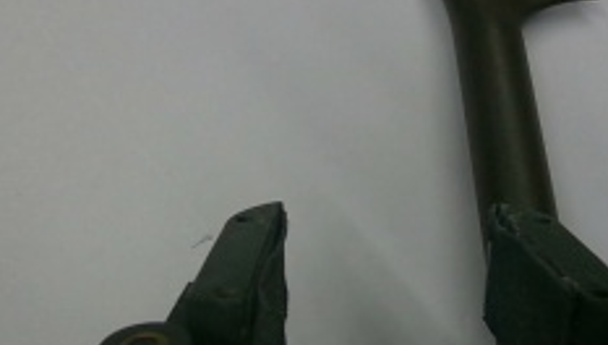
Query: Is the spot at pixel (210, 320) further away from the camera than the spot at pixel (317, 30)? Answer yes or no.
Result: no
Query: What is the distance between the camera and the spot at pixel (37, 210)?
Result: 160 mm
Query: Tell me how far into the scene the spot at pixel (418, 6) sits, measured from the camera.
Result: 174 mm
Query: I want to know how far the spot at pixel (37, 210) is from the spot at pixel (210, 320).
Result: 108 mm
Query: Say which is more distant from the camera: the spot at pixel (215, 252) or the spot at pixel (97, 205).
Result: the spot at pixel (97, 205)
